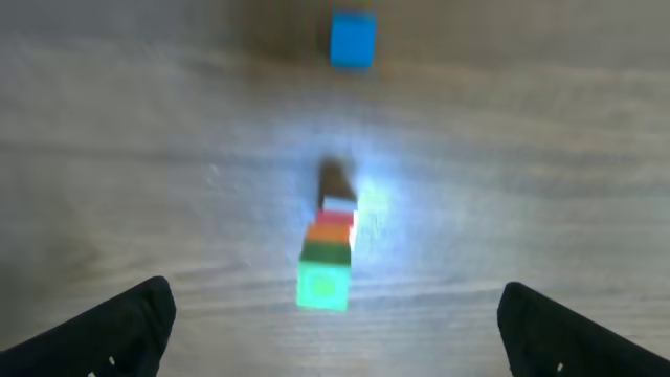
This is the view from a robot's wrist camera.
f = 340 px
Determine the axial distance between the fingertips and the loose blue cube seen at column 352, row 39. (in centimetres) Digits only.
16
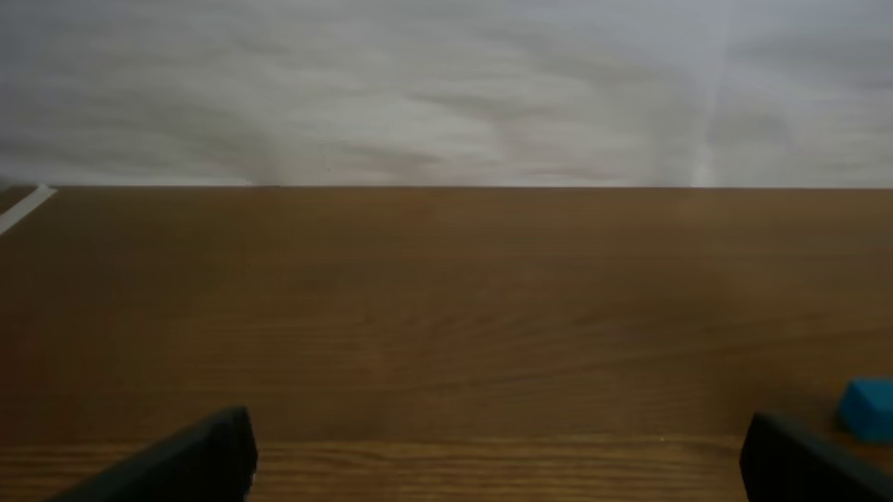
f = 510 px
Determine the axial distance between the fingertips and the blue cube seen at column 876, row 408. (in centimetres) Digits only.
17
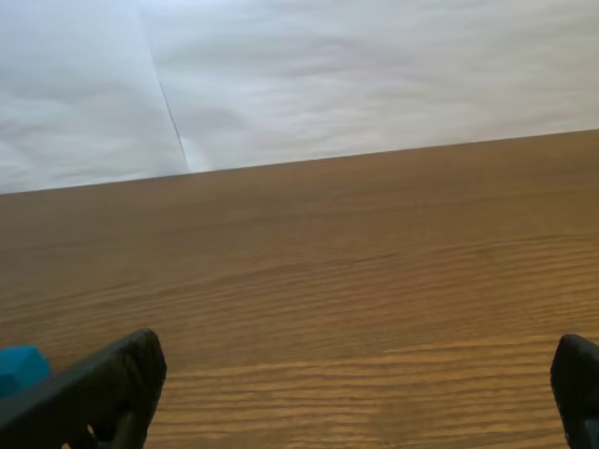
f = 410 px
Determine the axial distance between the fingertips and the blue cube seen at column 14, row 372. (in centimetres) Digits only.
13
